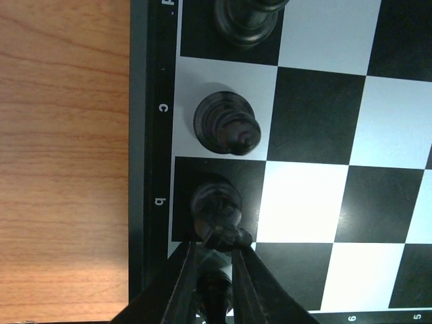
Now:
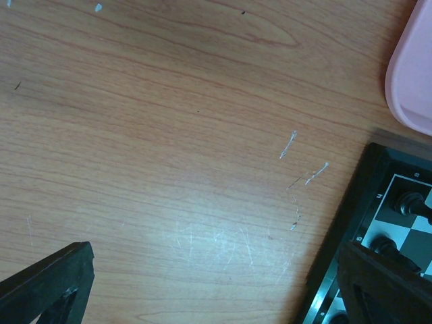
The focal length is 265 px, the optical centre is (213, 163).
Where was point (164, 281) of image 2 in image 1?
out of view
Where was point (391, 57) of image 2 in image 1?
out of view
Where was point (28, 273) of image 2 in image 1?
on the gripper
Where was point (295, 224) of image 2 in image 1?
out of view
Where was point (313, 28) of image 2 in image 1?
out of view
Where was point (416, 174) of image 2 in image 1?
out of view
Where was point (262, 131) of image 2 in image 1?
out of view
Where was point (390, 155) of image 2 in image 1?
out of view
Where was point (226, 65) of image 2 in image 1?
out of view
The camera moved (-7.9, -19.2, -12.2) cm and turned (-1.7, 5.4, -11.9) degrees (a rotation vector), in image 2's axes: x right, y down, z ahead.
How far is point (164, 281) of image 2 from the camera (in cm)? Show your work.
Match in image 1: out of view, so can't triangulate
Estimated depth ≈ 18.1 cm
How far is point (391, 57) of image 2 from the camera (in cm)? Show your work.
Match in image 1: out of view, so can't triangulate
Estimated depth ≈ 16.1 cm
